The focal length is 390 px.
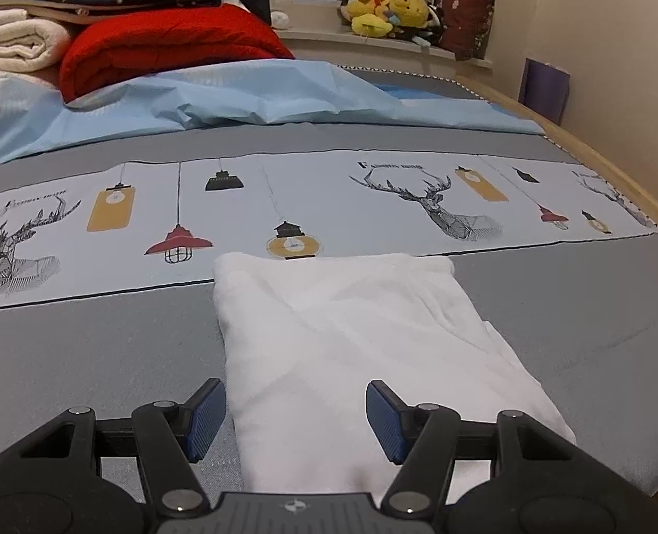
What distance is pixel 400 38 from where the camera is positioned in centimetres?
139.1

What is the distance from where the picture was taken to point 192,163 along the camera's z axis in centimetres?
60.3

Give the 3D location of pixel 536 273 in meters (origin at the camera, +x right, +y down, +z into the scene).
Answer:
(0.279, 0.004, 0.463)

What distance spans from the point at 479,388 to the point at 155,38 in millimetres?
847

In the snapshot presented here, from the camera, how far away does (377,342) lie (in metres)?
0.291

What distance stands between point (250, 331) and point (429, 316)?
152mm

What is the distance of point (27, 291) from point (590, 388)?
2.023ft

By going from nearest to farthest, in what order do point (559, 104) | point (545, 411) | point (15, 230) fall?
1. point (545, 411)
2. point (15, 230)
3. point (559, 104)

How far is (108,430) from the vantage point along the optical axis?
0.076 m

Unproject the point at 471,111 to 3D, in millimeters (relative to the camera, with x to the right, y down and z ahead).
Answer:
(430, -469, 1034)

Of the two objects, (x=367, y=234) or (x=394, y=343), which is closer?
(x=394, y=343)

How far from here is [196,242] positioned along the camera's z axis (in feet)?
1.421

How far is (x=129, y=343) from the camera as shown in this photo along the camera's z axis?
0.306m

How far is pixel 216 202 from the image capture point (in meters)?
0.507

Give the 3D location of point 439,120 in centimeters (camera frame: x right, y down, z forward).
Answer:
(28.0, -36.9, 89.4)

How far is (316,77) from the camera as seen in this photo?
2.562 ft

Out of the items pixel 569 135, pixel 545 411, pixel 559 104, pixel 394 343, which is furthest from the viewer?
pixel 559 104

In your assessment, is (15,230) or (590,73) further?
(590,73)

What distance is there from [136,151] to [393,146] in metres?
0.495

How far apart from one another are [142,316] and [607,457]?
0.464 meters

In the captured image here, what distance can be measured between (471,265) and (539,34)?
149.2cm

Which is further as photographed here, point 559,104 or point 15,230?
point 559,104

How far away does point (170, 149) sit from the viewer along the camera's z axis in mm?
644
